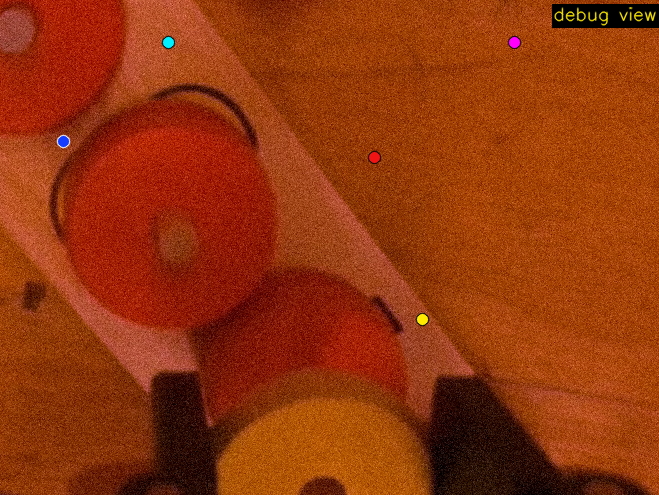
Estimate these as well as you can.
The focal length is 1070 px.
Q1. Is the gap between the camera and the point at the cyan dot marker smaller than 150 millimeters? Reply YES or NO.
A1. NO.

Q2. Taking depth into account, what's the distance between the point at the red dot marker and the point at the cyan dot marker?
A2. Approximately 49 millimeters.

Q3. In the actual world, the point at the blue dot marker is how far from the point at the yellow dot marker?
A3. Approximately 80 millimeters.

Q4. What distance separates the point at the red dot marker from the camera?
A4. Approximately 219 millimeters.

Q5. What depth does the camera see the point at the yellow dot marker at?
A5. Approximately 220 millimeters.

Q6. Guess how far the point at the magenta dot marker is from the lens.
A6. Approximately 218 millimeters.

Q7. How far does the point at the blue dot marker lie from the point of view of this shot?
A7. Approximately 197 millimeters.

